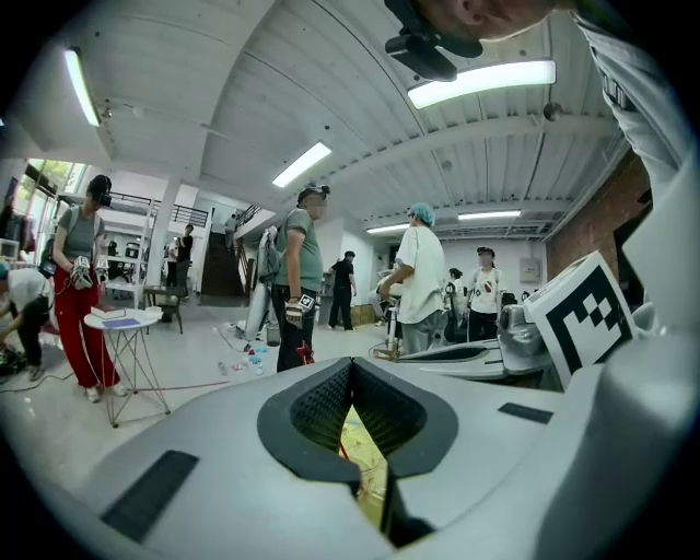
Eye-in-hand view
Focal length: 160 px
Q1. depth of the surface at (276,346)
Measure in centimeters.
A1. Around 247.2cm.

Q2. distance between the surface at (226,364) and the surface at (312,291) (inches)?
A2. Just about 64.4in.

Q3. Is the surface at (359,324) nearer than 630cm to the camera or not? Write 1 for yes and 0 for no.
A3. 1

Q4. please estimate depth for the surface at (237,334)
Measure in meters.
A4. I'd estimate 2.577m.

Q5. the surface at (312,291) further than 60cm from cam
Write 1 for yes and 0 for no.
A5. 1

